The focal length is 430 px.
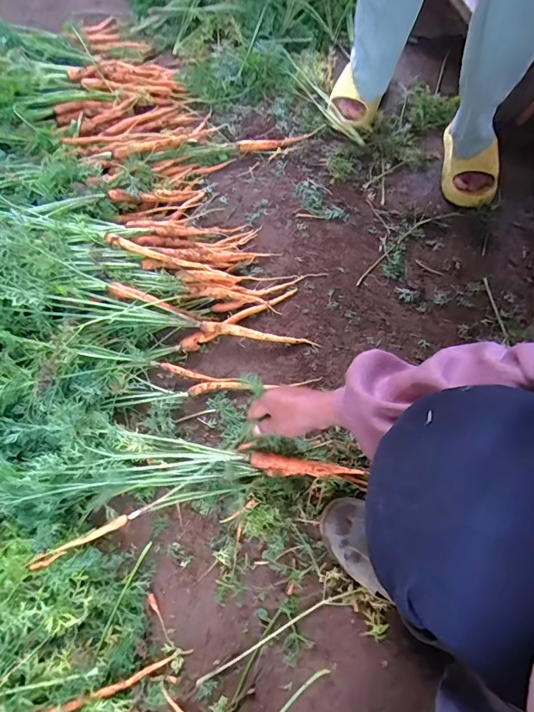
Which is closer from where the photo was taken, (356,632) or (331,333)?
(356,632)

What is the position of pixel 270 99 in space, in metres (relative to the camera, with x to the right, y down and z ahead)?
(0.009, -0.615, 1.021)

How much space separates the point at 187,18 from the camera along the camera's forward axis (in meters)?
1.121

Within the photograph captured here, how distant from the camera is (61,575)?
554mm

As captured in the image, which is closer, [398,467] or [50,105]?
[398,467]

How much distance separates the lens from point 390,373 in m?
0.492

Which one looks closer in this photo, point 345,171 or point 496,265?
point 496,265

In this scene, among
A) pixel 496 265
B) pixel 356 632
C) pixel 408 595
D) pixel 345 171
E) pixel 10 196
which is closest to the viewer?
pixel 408 595

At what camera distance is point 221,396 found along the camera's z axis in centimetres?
70.1

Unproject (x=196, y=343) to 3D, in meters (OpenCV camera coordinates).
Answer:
(-0.121, -0.021, 0.731)

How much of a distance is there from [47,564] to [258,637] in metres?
0.291

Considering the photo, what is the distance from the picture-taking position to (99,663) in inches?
20.60

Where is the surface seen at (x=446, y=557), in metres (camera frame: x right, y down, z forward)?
(0.094, 0.105, 0.223)

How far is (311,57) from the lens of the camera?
1054mm

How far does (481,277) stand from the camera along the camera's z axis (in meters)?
0.812

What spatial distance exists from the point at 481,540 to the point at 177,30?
1375 mm

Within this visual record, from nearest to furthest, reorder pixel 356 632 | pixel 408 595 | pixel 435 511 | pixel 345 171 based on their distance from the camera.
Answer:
pixel 435 511
pixel 408 595
pixel 356 632
pixel 345 171

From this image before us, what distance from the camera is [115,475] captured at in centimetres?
61.0

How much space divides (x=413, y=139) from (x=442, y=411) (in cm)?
92.3

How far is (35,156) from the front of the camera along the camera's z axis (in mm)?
788

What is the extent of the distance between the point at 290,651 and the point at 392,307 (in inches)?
21.95

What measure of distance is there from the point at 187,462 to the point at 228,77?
36.24 inches

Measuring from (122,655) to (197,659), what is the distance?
0.310 ft
